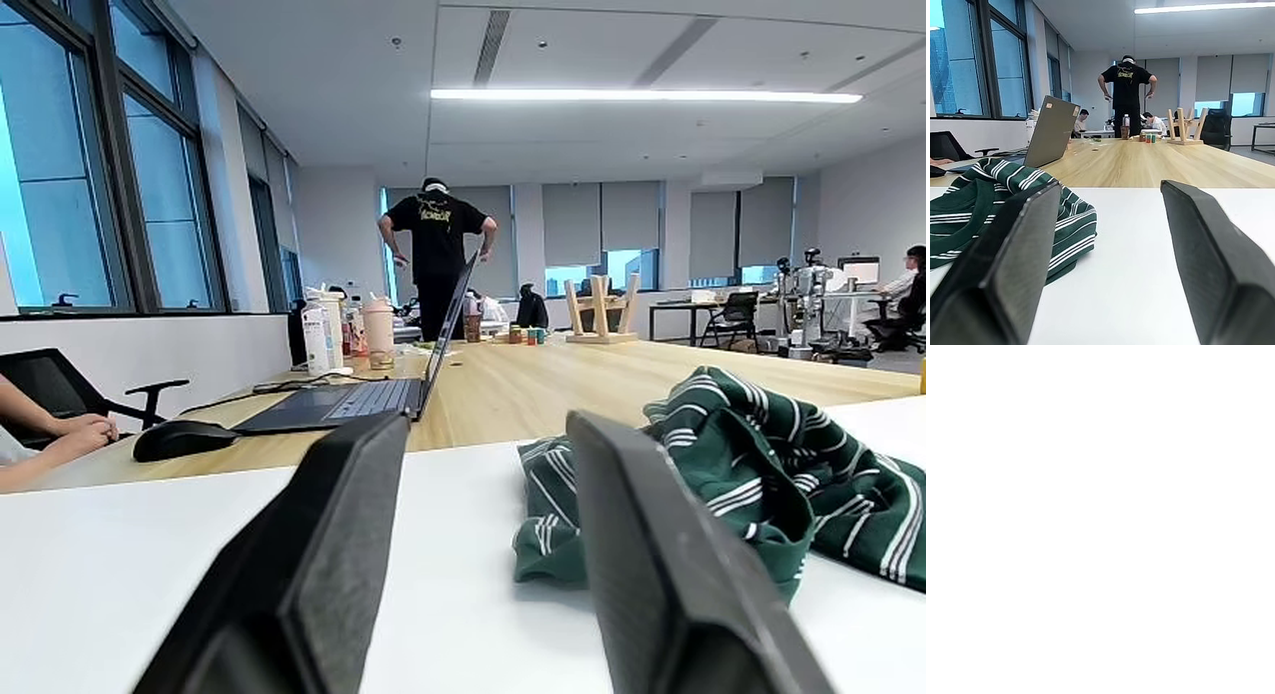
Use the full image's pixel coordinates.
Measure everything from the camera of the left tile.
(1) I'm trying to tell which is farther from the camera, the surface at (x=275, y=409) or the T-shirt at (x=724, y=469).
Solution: the surface at (x=275, y=409)
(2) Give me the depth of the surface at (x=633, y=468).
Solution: approx. 69 mm
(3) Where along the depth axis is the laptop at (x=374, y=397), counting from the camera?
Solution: approx. 598 mm
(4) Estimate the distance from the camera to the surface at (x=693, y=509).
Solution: approx. 63 mm
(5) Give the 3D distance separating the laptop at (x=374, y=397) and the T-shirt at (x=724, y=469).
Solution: approx. 461 mm
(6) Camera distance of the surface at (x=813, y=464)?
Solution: approx. 230 mm
